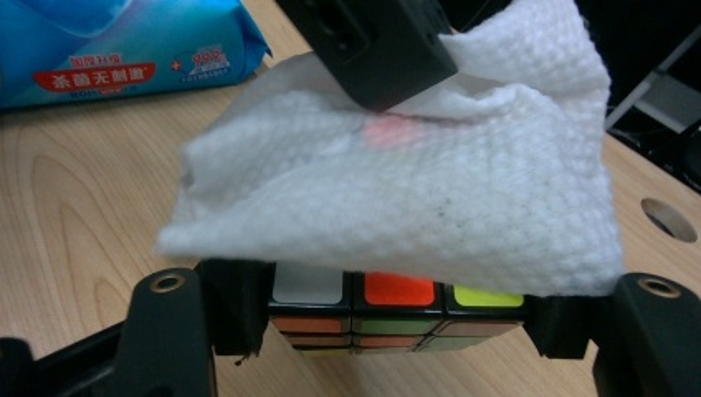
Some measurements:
The picture puts pixel (42, 308) at a depth of 14.9 cm.
The picture puts pixel (113, 209) at a depth of 18.7 cm.
The picture puts pixel (543, 207) at a depth of 6.2 cm.
The picture puts pixel (523, 80) at a depth of 8.4 cm.
The picture puts pixel (627, 214) at a depth of 30.9 cm.
The picture puts pixel (141, 356) at a depth of 5.0 cm.
The estimated depth of pixel (357, 217) from the camera is 7.2 cm.
The distance of pixel (523, 80) from pixel (357, 217) is about 5.2 cm.
